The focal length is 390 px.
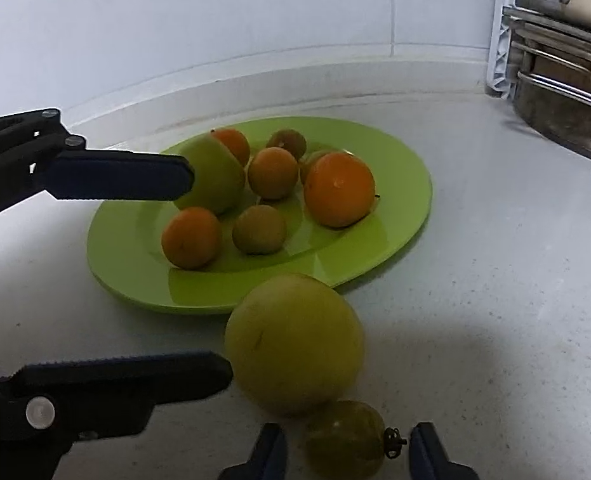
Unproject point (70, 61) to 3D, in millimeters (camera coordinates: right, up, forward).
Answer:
(-253, 213, 354)

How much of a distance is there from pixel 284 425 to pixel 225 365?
60 mm

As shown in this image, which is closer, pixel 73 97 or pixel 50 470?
pixel 50 470

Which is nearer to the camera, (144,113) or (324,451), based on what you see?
(324,451)

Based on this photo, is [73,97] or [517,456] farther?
[73,97]

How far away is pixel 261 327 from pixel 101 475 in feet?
0.31

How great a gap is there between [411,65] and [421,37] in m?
0.04

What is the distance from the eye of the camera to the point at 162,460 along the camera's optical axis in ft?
0.42

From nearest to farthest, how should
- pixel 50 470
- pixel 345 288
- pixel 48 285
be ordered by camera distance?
1. pixel 50 470
2. pixel 345 288
3. pixel 48 285

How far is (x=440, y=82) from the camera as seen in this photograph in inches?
17.03

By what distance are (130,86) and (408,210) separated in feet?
1.15

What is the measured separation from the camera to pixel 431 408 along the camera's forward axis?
0.434 ft

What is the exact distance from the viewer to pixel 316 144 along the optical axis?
0.984 ft

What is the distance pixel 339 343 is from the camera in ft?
0.39

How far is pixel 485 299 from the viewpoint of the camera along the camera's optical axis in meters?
0.17

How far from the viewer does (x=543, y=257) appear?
7.63 inches

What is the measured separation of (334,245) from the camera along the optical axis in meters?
0.20

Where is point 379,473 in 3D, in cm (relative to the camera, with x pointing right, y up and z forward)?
(2.8, -8.0, 11.5)

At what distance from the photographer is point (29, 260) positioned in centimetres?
25.9

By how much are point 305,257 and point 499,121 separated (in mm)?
306

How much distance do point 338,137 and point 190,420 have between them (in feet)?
0.76

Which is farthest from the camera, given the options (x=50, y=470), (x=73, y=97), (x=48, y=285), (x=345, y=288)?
(x=73, y=97)

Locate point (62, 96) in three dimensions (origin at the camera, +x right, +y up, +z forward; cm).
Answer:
(-27.0, 18.1, 37.5)
